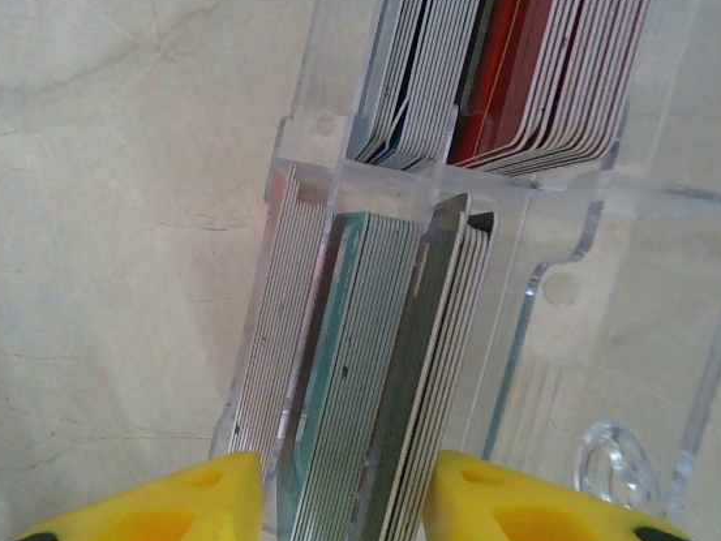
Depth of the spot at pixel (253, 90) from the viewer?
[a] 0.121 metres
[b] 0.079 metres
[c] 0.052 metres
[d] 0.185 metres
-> d
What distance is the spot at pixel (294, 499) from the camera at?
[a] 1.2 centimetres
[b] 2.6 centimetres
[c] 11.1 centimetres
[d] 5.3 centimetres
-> c
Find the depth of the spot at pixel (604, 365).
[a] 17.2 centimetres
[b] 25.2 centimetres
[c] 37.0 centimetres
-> a
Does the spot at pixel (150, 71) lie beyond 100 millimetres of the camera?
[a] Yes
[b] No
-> a
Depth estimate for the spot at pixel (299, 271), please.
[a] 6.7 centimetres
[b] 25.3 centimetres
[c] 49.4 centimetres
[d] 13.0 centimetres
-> d
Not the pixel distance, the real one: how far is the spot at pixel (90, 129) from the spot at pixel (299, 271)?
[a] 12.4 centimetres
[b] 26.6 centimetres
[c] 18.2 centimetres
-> a
